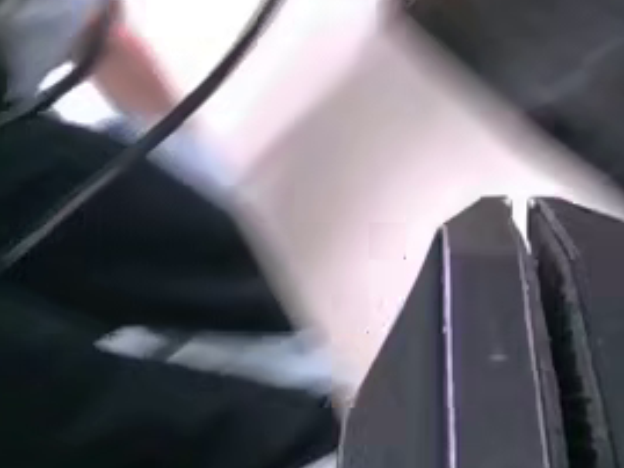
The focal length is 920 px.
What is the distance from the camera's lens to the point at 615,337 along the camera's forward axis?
6.8cm

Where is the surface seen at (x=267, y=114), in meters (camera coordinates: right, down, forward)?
(-0.013, -0.037, 0.282)

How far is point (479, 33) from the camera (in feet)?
0.758

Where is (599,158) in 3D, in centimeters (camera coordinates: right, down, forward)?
(6.2, -1.6, 19.4)

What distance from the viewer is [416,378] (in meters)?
0.068

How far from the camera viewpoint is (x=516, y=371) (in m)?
0.066

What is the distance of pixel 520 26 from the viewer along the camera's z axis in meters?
0.222

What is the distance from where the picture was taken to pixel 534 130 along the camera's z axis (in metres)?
0.209

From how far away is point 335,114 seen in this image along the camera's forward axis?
261mm

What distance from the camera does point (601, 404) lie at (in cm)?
6.3

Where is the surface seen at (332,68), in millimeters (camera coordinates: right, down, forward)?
(6, -49, 267)

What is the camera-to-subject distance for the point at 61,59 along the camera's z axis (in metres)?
0.296
